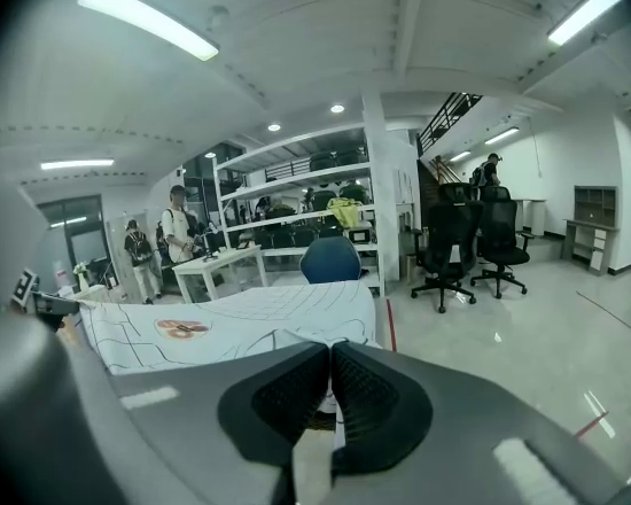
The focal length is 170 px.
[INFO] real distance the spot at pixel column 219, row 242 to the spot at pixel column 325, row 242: 16.8 ft.
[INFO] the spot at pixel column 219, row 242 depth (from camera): 17.3 ft.
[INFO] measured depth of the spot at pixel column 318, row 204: 6.1 ft.
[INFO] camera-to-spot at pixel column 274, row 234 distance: 7.0 ft.
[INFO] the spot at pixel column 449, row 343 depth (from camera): 3.1 ft.
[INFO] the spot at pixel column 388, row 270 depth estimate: 6.8 ft.
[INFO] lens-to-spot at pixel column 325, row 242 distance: 4.1 ft.
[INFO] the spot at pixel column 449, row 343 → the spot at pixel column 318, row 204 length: 5.8 ft.
